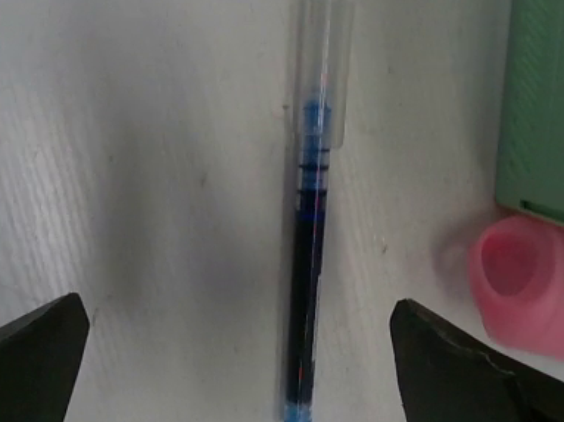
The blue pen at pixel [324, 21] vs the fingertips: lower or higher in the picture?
In the picture, the blue pen at pixel [324, 21] appears higher than the fingertips.

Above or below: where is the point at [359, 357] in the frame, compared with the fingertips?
In the frame, the point at [359, 357] is below the fingertips.

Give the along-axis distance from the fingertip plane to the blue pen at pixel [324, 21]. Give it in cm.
It's 8.1 centimeters.

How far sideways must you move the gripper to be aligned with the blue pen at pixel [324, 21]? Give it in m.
Best guess: 0.025 meters to the right.

